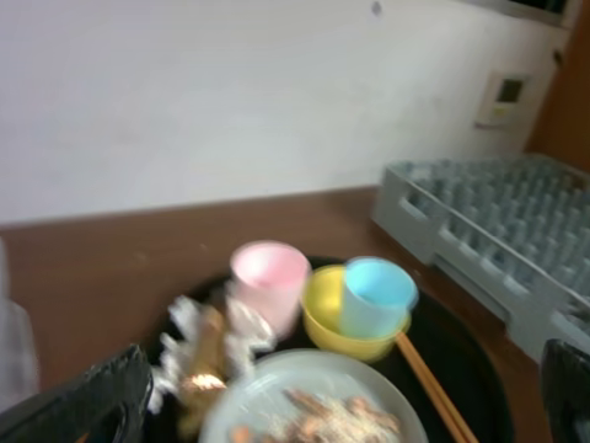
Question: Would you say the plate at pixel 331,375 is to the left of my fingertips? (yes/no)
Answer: Yes

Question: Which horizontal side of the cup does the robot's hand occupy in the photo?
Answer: Left

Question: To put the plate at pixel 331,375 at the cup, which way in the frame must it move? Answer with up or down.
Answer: Up

